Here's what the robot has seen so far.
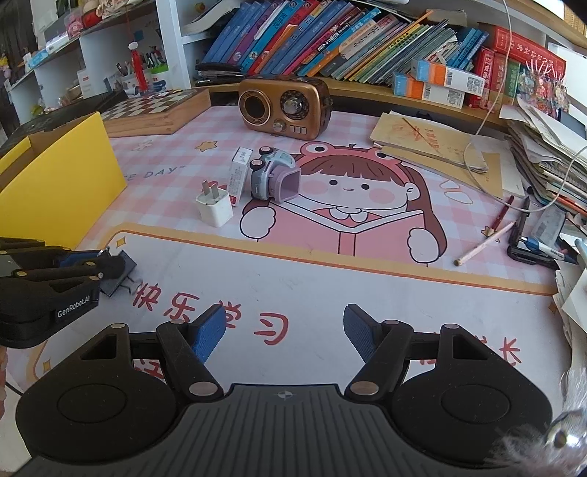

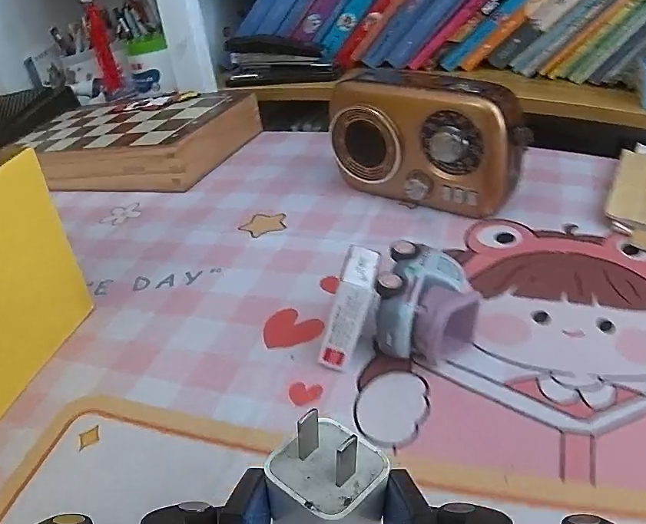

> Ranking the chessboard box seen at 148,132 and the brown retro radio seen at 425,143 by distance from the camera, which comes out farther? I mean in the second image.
The chessboard box
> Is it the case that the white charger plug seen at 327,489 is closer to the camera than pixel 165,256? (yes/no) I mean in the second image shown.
Yes
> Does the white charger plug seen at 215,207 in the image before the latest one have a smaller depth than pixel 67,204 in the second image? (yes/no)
Yes
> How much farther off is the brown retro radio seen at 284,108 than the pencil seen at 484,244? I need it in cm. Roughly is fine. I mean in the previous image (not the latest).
Approx. 13 cm
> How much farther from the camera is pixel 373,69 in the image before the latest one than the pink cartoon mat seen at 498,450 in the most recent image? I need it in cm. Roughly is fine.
23 cm
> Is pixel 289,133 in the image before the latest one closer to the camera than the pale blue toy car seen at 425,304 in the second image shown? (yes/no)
No
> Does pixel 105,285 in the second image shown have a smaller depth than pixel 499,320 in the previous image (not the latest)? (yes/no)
No
